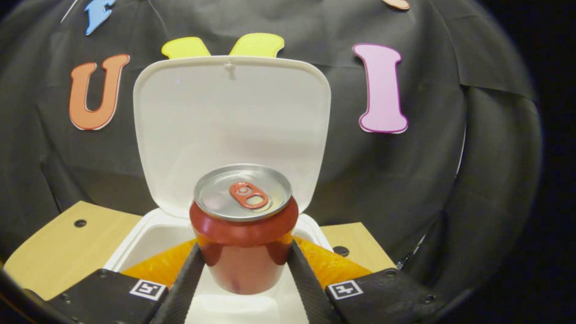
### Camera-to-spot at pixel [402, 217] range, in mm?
about 648mm

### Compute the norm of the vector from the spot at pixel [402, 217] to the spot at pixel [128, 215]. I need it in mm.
about 1023mm

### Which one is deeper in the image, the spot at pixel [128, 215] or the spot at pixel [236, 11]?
the spot at pixel [128, 215]

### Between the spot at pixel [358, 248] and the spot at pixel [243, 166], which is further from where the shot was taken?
the spot at pixel [358, 248]

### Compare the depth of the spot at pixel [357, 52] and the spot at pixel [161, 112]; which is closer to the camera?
the spot at pixel [161, 112]

